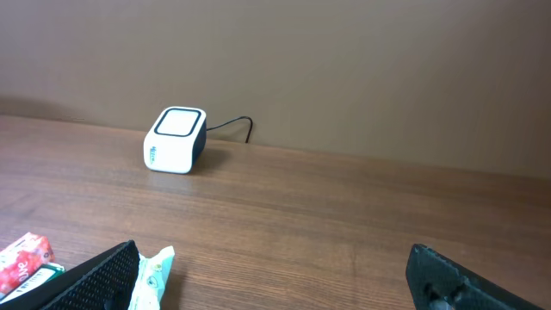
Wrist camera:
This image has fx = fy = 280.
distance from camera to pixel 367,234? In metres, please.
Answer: approximately 0.390 m
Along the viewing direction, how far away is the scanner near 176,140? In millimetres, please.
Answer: approximately 485 mm
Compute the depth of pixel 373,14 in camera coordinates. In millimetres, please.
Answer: approximately 505 mm
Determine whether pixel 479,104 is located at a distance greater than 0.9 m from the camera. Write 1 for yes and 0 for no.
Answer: 0
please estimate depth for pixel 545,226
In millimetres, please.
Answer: approximately 439 mm
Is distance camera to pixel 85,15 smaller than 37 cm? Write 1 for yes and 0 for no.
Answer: 0
